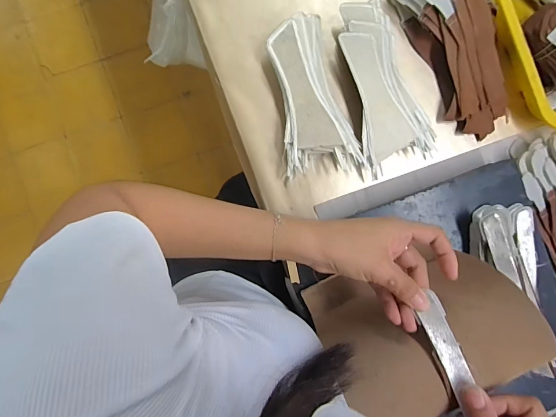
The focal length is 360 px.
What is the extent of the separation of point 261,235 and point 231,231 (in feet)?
0.099

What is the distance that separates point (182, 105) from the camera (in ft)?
3.776

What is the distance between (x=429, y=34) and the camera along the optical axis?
460mm

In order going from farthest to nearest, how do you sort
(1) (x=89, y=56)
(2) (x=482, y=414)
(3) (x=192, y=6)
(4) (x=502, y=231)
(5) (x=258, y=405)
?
(1) (x=89, y=56)
(3) (x=192, y=6)
(4) (x=502, y=231)
(2) (x=482, y=414)
(5) (x=258, y=405)

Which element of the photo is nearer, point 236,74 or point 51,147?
point 236,74

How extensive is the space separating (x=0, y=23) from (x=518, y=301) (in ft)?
5.216

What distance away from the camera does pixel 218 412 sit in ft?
0.589

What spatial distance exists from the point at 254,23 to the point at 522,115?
0.381 m

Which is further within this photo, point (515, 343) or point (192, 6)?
point (192, 6)

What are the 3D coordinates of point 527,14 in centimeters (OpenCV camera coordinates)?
(32.2, -25.1, 46.3)

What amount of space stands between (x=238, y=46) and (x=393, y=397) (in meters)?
0.437

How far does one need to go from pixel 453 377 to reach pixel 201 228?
0.821 feet

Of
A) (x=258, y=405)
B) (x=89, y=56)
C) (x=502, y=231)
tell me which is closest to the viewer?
(x=258, y=405)

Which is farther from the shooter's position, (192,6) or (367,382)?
(192,6)

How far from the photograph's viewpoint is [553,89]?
0.454 meters

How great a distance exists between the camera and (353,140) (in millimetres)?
442

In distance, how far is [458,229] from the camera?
436 millimetres

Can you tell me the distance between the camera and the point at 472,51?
0.443 m

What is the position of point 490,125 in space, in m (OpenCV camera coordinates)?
(0.280, -0.109, 0.474)

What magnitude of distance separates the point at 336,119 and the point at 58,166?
44.84 inches

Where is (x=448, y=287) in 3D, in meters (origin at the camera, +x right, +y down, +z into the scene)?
(0.154, 0.072, 0.328)

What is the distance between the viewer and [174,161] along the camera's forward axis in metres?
1.195

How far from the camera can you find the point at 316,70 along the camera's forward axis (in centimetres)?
44.0
